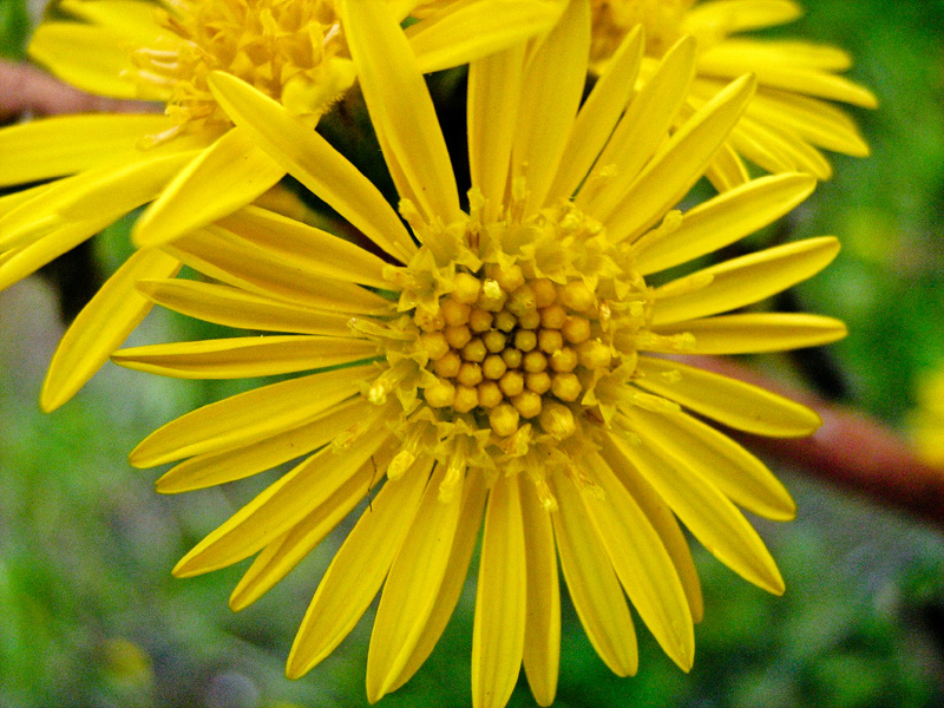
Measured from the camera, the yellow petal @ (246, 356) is 46 millimetres away.
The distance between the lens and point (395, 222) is 48 millimetres.
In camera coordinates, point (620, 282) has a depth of 50 millimetres.
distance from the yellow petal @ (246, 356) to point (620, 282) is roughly 17 millimetres
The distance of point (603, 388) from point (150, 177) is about 23 millimetres.
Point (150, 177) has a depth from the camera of 41 millimetres.
